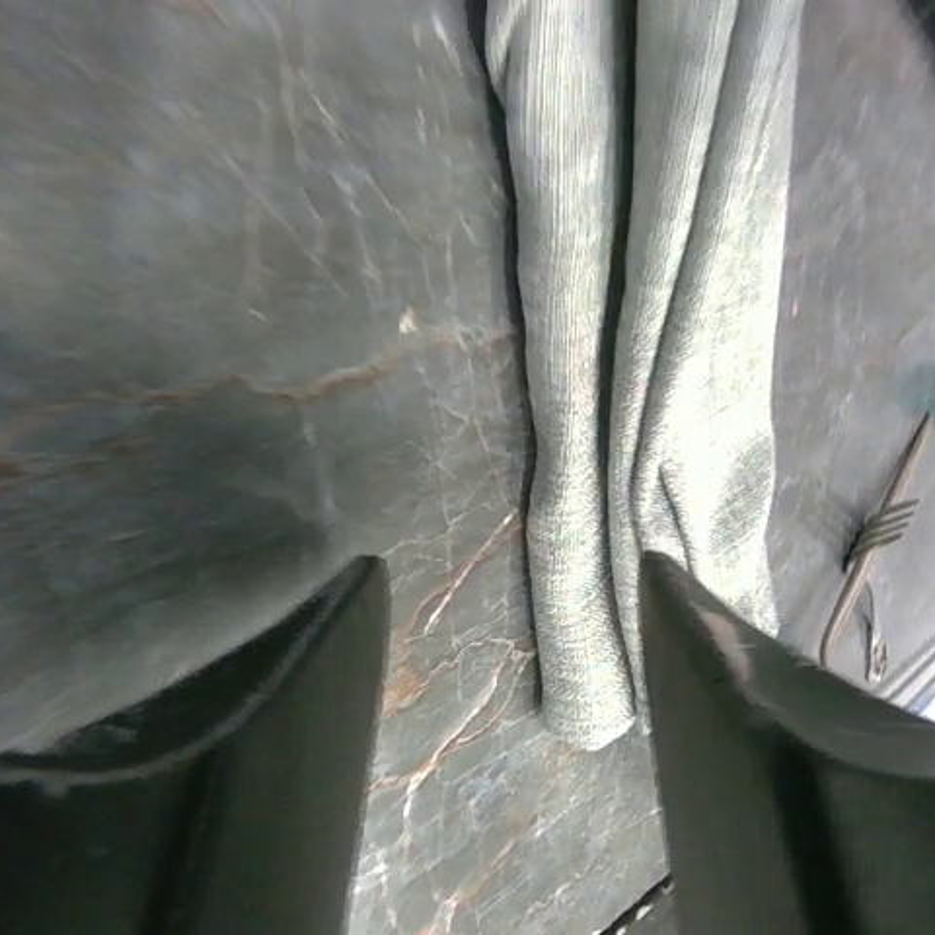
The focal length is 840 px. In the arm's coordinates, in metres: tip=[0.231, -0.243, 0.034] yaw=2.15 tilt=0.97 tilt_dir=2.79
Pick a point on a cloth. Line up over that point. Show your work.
Cloth: pixel (647, 102)
Where the gripper would land: (407, 534)
Offset right in the picture ~ 0.051 m
Offset up in the picture ~ 0.079 m
Picture right, in the arm's axes = (cos(yaw), sin(yaw)) = (cos(2.15), sin(2.15)) = (-0.547, 0.837)
Picture up, in the arm's axes = (-sin(yaw), cos(yaw)) = (-0.837, -0.547)
Move = offset right * picture right + offset up * picture up = 0.051 * (-0.547, 0.837) + 0.079 * (-0.837, -0.547) = (-0.094, -0.001) m
Goal = tip + move = (0.231, -0.243) + (-0.094, -0.001) = (0.137, -0.244) m
Length of the move = sqrt((-0.094)**2 + (-0.001)**2) = 0.094 m
Lined up already (within 0.02 m)? 0.094 >= 0.02, so no
